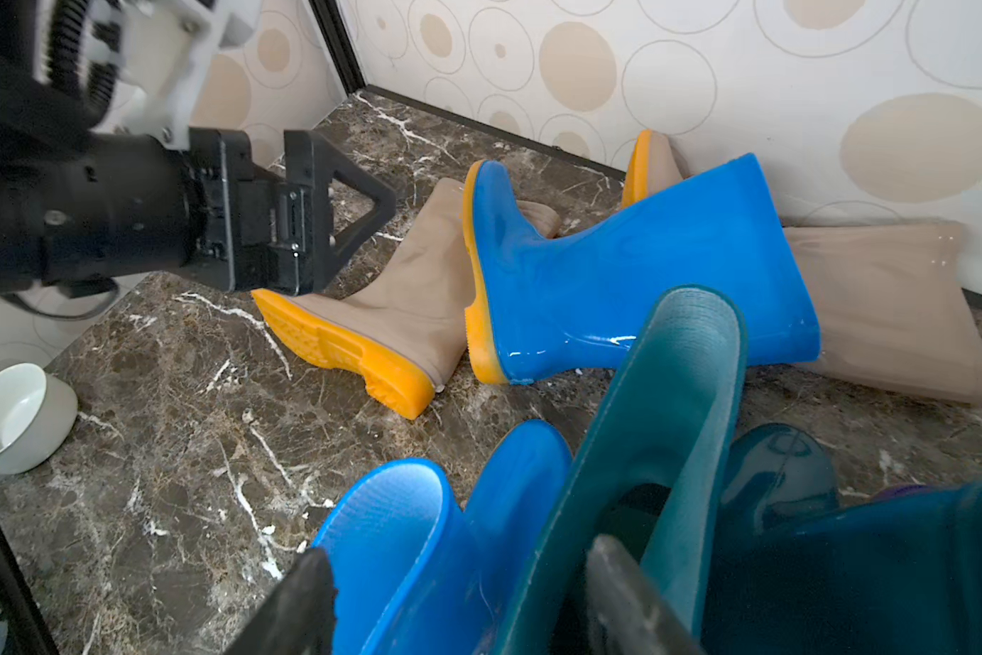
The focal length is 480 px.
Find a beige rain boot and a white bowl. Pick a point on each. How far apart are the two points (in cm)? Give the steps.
Beige rain boot: pixel (899, 332), depth ≈ 39.6 cm
White bowl: pixel (14, 438), depth ≈ 54.3 cm
Difference in the image plane ≈ 88.3 cm
Depth difference = 54.3 - 39.6 = 14.7 cm
Total distance = √(difference in the image plane² + depth difference²) = √(88.3² + 14.7²) = 89.5 cm
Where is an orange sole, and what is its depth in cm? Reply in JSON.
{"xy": [331, 347], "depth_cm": 47.6}
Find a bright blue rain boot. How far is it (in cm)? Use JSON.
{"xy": [568, 296], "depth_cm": 43.3}
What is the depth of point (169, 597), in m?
0.428
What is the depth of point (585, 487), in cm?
16.4
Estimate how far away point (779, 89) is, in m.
0.458
